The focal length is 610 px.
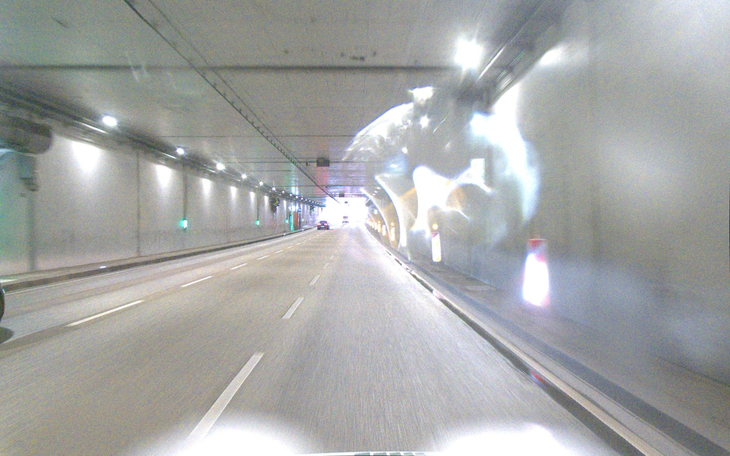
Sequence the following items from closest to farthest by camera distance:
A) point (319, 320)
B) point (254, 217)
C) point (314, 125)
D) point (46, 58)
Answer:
1. point (319, 320)
2. point (46, 58)
3. point (314, 125)
4. point (254, 217)

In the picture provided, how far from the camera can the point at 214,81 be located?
16.0 meters

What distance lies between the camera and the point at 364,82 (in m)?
16.4

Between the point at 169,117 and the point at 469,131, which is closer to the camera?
the point at 469,131

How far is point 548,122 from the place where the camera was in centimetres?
1065

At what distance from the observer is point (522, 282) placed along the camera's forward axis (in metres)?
12.3

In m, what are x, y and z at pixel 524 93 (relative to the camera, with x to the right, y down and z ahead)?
(3.02, -2.46, 12.13)

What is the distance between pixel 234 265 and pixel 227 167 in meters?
17.7

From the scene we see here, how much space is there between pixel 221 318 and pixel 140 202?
17507 mm

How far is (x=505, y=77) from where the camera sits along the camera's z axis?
1357 centimetres

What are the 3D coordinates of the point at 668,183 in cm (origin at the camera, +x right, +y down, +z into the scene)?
(320, -41, 660)

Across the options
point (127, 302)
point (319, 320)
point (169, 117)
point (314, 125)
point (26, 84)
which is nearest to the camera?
point (319, 320)

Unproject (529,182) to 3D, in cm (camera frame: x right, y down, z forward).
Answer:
(304, -77, 1180)

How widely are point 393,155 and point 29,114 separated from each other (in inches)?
799

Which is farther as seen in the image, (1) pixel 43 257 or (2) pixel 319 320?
(1) pixel 43 257

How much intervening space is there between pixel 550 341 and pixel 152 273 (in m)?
15.2

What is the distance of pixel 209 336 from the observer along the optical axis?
8596 mm

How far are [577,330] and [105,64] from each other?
38.8ft

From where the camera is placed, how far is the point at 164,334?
8754 mm

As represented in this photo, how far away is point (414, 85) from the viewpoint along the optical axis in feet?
55.2

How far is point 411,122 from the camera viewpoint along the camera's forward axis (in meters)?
23.0

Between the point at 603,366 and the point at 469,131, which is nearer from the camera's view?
the point at 603,366

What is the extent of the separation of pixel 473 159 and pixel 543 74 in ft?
21.1
